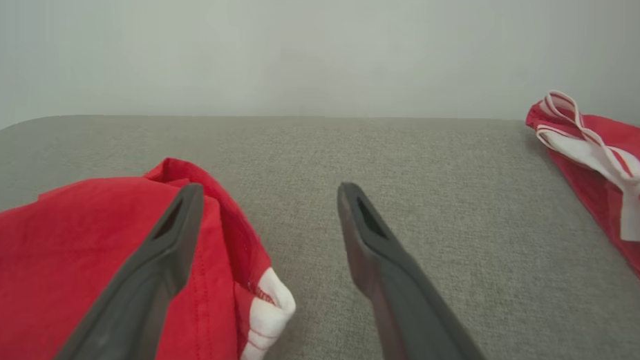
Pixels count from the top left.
The distance between the lens and the surface at [324, 139] is 316 millimetres.
From the lens, the surface at [14, 108] is about 664 millimetres away.
Between the surface at [343, 296] and the surface at [354, 96], the object deeper in the scene is the surface at [354, 96].
